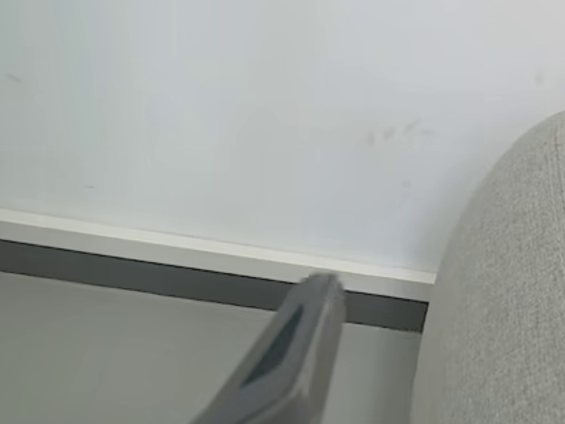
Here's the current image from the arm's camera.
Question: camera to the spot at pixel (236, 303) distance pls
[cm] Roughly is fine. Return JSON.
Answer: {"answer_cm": 67}

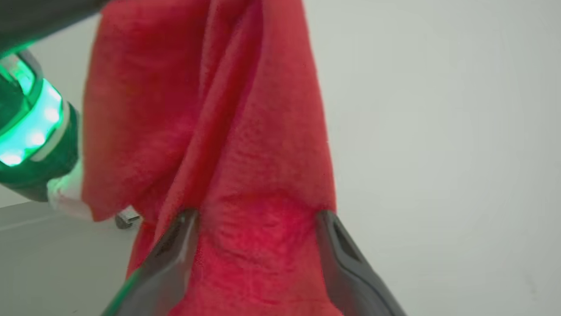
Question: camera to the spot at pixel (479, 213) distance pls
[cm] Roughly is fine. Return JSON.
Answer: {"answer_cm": 49}

